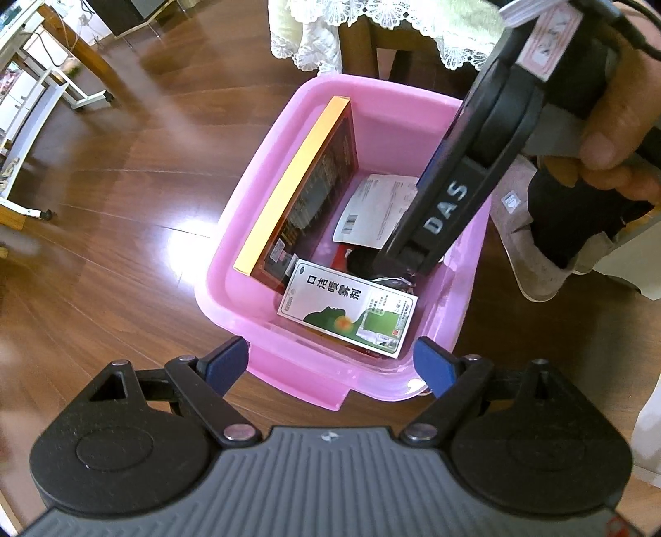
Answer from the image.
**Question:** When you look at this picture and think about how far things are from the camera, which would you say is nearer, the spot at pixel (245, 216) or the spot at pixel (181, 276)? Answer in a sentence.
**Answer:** Out of the spot at pixel (245, 216) and the spot at pixel (181, 276), closest to the camera is the spot at pixel (245, 216).

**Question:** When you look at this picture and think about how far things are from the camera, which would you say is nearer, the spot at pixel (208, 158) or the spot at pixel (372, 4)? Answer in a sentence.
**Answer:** Out of the spot at pixel (208, 158) and the spot at pixel (372, 4), closest to the camera is the spot at pixel (372, 4).

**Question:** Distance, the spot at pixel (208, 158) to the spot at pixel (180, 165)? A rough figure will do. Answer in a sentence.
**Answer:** Between the spot at pixel (208, 158) and the spot at pixel (180, 165), the distance is 0.09 meters.

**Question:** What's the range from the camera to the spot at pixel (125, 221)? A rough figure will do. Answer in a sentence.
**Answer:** In camera coordinates, the spot at pixel (125, 221) has a depth of 0.68 meters.

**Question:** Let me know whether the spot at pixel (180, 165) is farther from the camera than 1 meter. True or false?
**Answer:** false

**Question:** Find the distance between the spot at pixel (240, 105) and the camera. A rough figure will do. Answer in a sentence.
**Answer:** From the viewpoint of this photo, the spot at pixel (240, 105) is 0.70 meters away.

